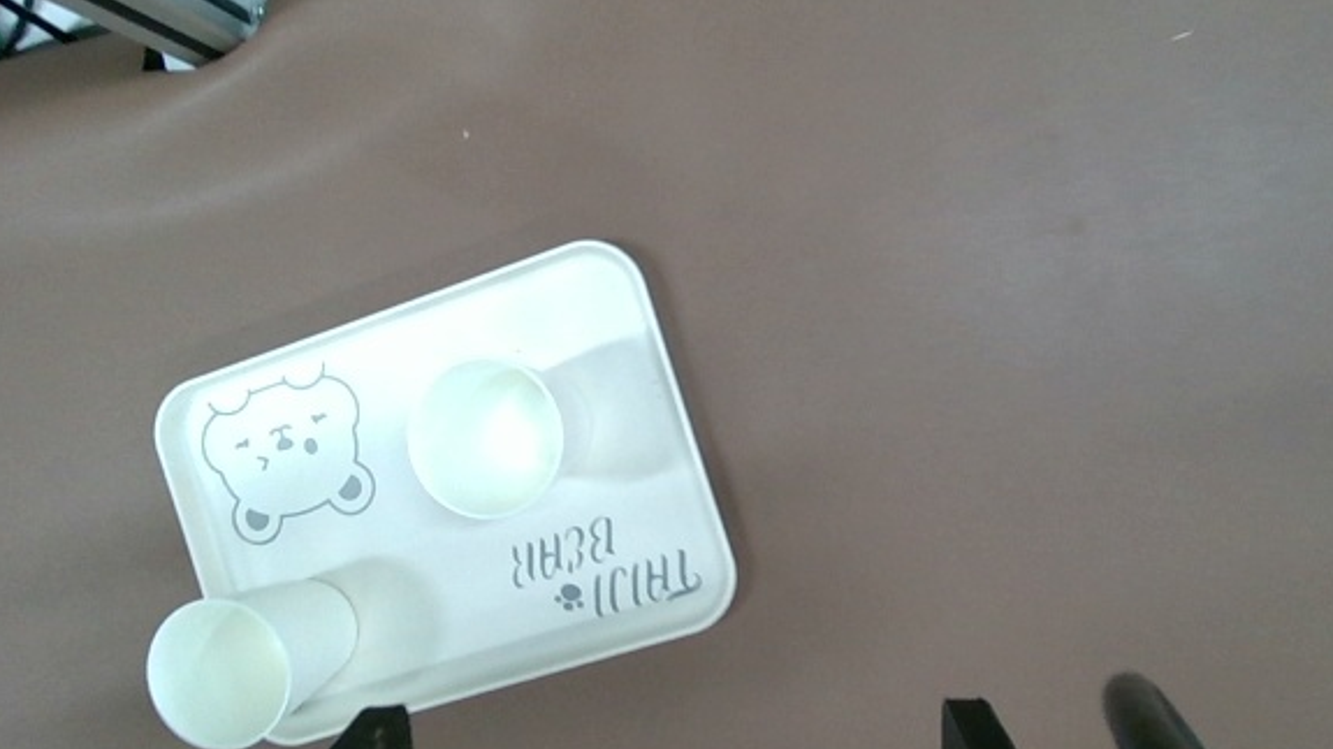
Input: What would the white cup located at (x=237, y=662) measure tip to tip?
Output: I'd say 10.3 cm.
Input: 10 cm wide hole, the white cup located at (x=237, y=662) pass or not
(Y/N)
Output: Y
